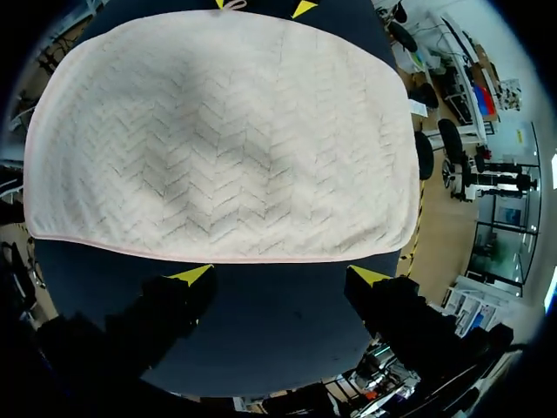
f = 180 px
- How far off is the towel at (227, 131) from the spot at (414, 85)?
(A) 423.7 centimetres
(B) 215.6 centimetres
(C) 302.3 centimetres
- B
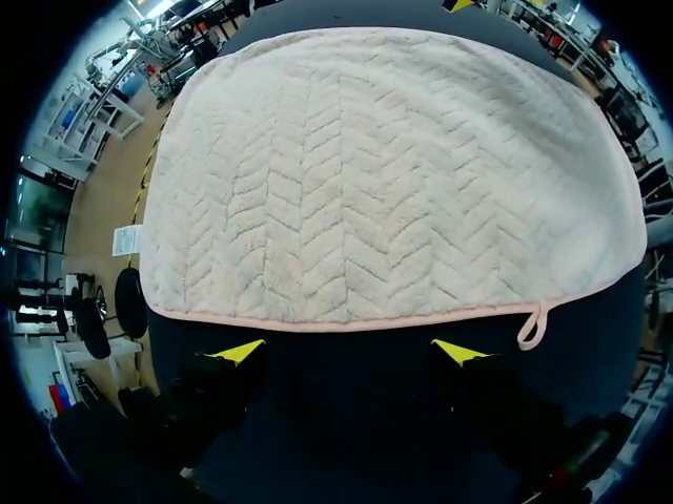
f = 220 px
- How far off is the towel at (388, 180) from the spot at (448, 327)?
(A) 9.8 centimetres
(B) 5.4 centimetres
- A
